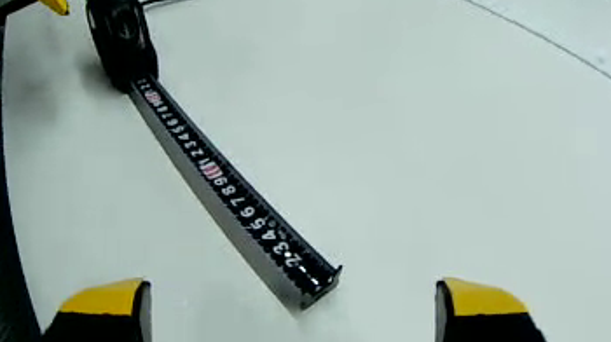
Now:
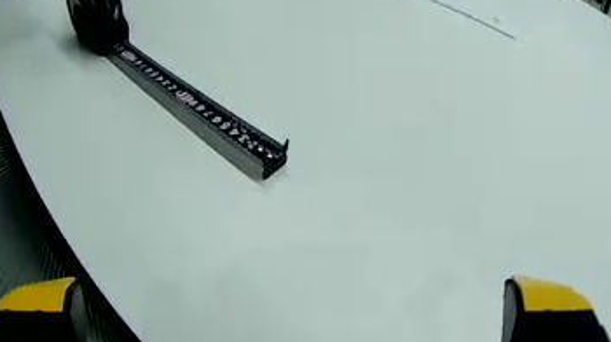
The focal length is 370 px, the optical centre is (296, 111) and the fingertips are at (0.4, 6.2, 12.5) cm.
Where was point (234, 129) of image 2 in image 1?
[270, 232]
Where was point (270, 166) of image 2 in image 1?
[314, 293]
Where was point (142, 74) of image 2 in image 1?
[163, 126]
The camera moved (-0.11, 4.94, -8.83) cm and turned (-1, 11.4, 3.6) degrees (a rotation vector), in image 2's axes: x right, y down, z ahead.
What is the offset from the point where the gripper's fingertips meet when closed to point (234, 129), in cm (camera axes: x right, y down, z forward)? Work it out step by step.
Same point in image 1: (270, 232)
Lens distortion: small
Without the rotation = (270, 232) rotated by (1, -11.4, -3.6) degrees = (202, 232)
Disparity in y = 232 - 129 = 103 px
Pixels from centre = 232 - 111 = 121 px
Depth = (focal length * move down - pixels from centre * move ahead) / disparity = (370 * 4.94 - 121 * (-8.83)) / 103 = (1827.8 - (-1068.43)) / 103 = 2896.23 / 103 = 28.1 cm
Right of the camera = (x - centre x) * depth / focal length = (234 - 296) * 28.1 / 370 = -4.7 cm
Down from the camera = (y - centre y) * depth / focal length = (129 - 111) * 28.1 / 370 = 1.4 cm
Offset = (right, down, depth) - fingertips = (-4.7, 1.4, 28.1) - (0.4, 6.2, 12.5) = (-5.1, -4.8, 15.6) cm
Would closing now pinch that exact spot? no
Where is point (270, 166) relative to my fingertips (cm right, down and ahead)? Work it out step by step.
Same point in image 1: (314, 293)
Lens distortion: too large to triangulate
Depth by eye ~ 25.5 cm
Right of the camera = (x - centre x) * depth / focal length = (270 - 296) * 25.5 / 370 = -1.8 cm
Down from the camera = (y - centre y) * depth / focal length = (166 - 111) * 25.5 / 370 = 3.8 cm
Offset = (right, down, depth) - fingertips = (-1.8, 3.8, 25.5) - (0.4, 6.2, 12.5) = (-2.2, -2.4, 13.0) cm
Would closing now pinch that exact spot? no
